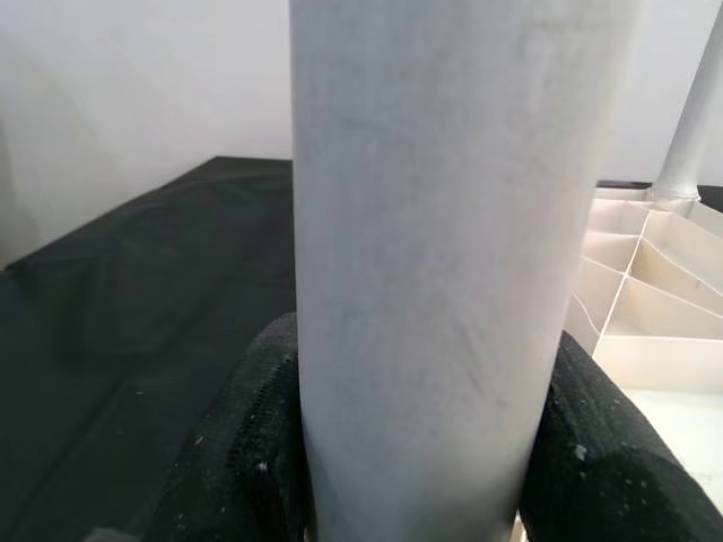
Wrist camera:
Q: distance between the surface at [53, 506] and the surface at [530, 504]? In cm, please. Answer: Approximately 18.1cm.
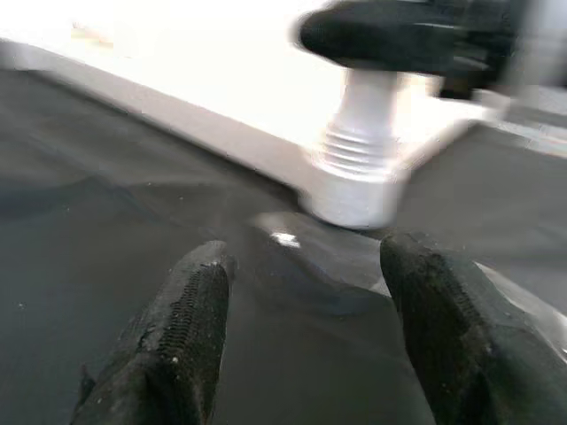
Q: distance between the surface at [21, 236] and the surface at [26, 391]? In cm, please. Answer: Approximately 10.4cm.
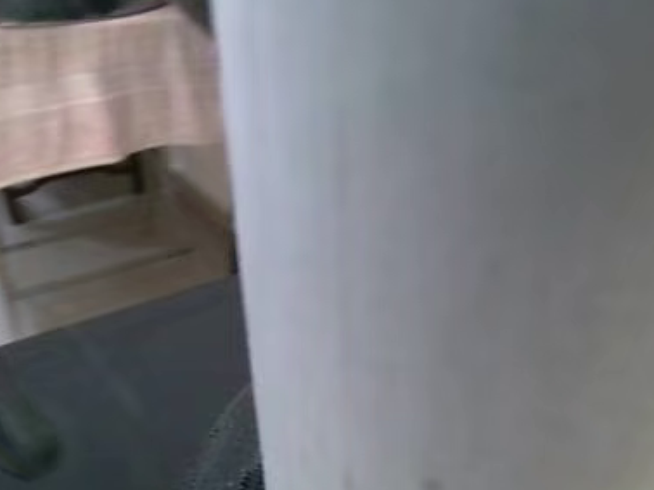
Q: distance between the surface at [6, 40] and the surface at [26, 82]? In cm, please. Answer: Approximately 5.7cm.
